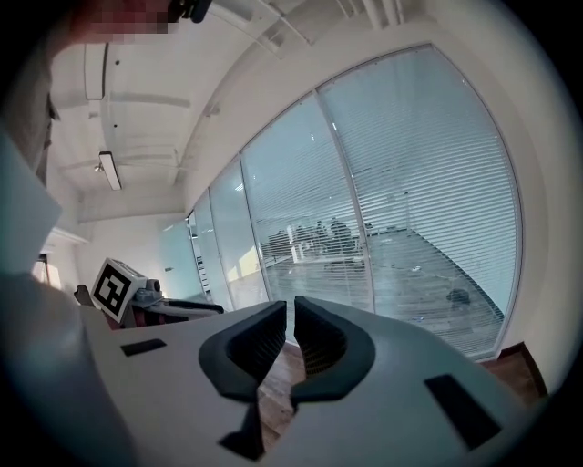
Am I right that point (292, 185) is closer to the camera than point (206, 239), or not?

Yes

Which has the larger depth value, point (301, 164) or point (260, 131)?

Point (260, 131)

Camera-to-point (272, 197) range?

About 1.31 meters

Say the depth of point (266, 168).

About 1.31 meters

What's the distance from my viewpoint to point (261, 188)?

About 1.39 meters

Distance between point (272, 197) and point (260, 131) please

About 0.78 meters

